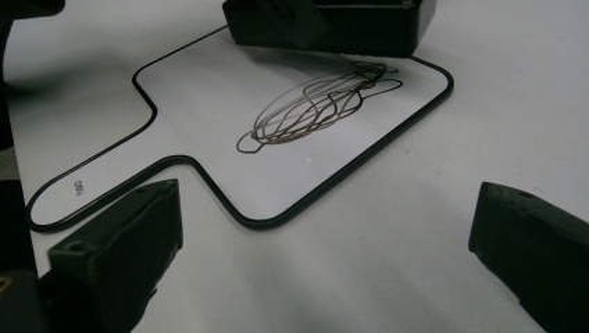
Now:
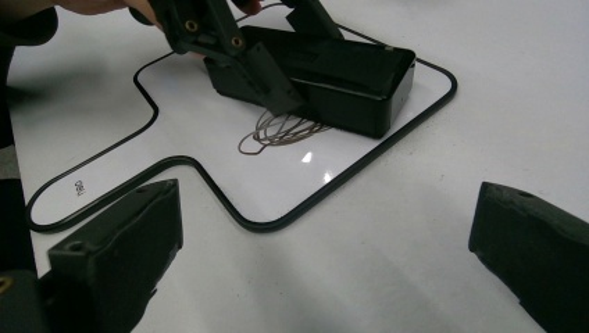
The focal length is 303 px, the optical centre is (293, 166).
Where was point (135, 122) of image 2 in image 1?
[133, 123]
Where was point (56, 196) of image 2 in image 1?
[55, 196]
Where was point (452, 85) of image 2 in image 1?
[448, 83]
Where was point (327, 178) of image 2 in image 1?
[324, 176]
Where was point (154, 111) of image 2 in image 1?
[153, 112]
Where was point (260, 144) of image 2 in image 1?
[258, 143]
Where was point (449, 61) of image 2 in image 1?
[445, 60]
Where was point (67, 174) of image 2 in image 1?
[67, 174]
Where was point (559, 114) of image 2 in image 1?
[554, 111]
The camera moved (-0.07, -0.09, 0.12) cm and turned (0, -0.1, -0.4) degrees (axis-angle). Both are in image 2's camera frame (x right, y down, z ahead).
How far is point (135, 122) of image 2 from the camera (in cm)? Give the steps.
Match in image 1: (133, 123)
Lens distortion: small
Corrected for the turn = (133, 123) rotated by (0, 0.1, 0.4) degrees = (134, 122)
Parallax in x = 134 - 135 = -1 px, too small to triangulate
Depth by eye: about 21.7 cm
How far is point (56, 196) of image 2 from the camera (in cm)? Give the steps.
Match in image 1: (55, 196)
Lens distortion: small
Corrected for the turn = (55, 196) rotated by (0, 0.1, 0.4) degrees = (56, 194)
Parallax in y = 194 - 196 = -2 px, too small to triangulate
Depth by eye: about 17.8 cm
